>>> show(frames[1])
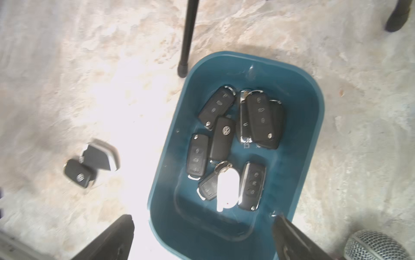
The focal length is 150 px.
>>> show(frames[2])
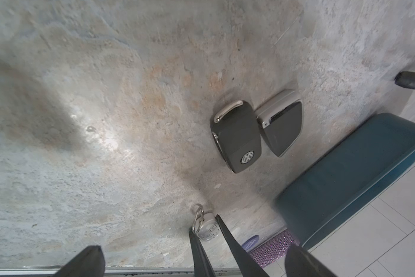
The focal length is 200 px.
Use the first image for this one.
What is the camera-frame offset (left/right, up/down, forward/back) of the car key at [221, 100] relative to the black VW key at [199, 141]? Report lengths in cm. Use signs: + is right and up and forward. [3.5, 6.1, -0.3]
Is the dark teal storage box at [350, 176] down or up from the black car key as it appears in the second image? down
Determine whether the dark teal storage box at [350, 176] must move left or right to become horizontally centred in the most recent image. left
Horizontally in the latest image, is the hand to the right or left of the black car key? left
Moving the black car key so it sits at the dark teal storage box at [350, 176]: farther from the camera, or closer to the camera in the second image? farther
